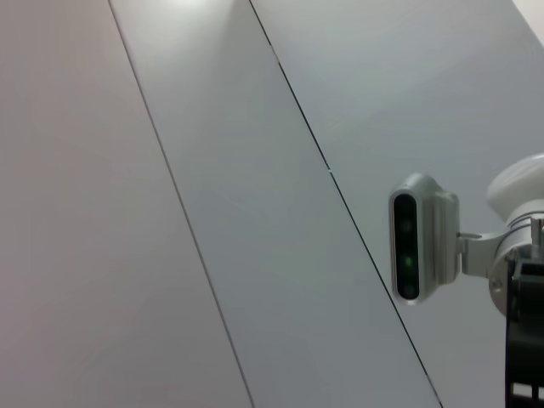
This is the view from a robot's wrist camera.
Not the pixel distance, the real one: how far is point x=70, y=207 from point x=28, y=359? Tell me briefly. Answer: I'd say 6 inches.
What distance is there between point x=382, y=118 and point x=76, y=223? Tell me briefly. Answer: About 24 inches apart.
Estimate the real-world distance between point x=530, y=28 and point x=93, y=360. Tell me briefly. Answer: Looks like 31 inches.
Could you estimate how far point x=93, y=360 is from the camera? Tell me briefly. Answer: That's 19 inches.
At what distance from the camera does point x=28, y=359 appear? Tell me briefly. Answer: Close to 18 inches.
Range to point x=382, y=118? Tell me briefly. Answer: Approximately 38 inches.
